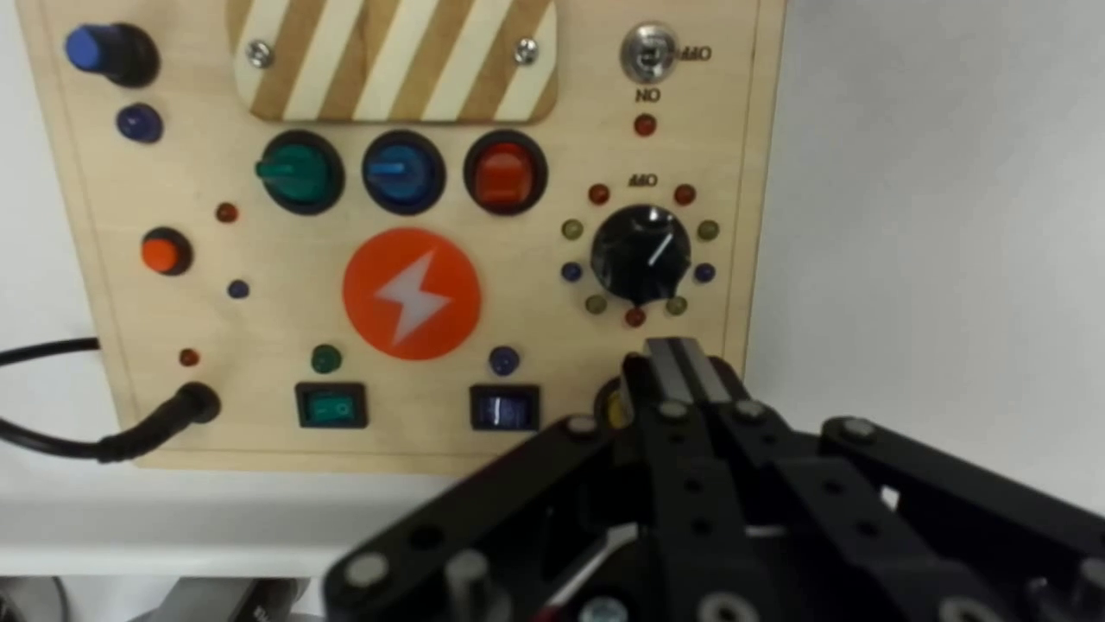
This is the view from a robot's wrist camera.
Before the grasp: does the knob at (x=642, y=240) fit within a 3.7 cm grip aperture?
Yes
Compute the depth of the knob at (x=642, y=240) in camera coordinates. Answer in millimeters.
158 mm
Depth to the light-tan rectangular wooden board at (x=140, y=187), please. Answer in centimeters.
17.6 cm
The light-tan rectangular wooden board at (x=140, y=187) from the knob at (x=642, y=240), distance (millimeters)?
139 mm
